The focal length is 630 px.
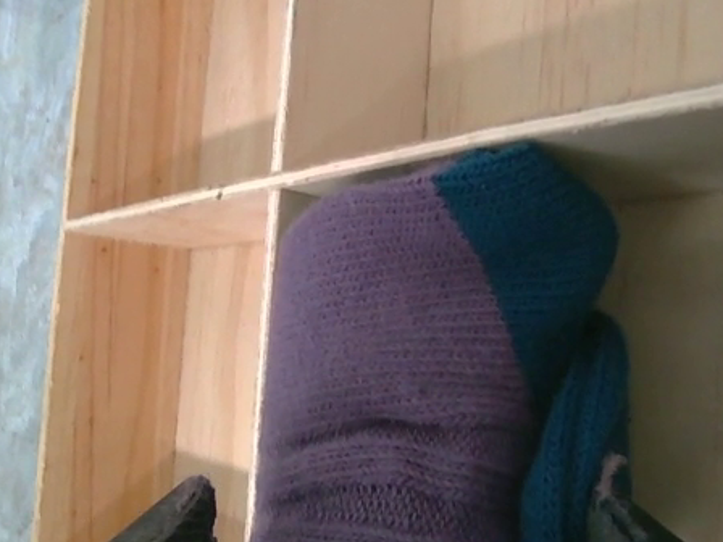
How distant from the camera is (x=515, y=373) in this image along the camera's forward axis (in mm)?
89

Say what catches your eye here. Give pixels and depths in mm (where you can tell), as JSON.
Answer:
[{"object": "rolled purple sock", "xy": [397, 410], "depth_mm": 90}, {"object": "wooden tray", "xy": [536, 120]}]

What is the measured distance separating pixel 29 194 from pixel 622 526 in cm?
38.7

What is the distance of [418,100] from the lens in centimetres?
16.5

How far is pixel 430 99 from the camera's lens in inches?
6.51

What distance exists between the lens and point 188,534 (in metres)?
0.082

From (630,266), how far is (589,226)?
0.033m

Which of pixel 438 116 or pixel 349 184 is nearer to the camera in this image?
pixel 349 184

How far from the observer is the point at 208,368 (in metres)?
0.219

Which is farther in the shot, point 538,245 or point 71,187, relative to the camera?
point 71,187

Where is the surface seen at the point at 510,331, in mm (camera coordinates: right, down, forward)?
(21, 9, 90)

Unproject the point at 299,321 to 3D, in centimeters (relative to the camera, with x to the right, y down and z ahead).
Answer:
(-1.0, 0.8, 10.3)

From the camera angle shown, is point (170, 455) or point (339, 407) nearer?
point (339, 407)

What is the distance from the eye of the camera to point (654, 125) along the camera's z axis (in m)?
0.083

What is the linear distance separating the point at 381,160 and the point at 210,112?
14.8cm

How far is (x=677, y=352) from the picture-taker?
11.6 centimetres

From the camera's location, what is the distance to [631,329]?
0.401ft
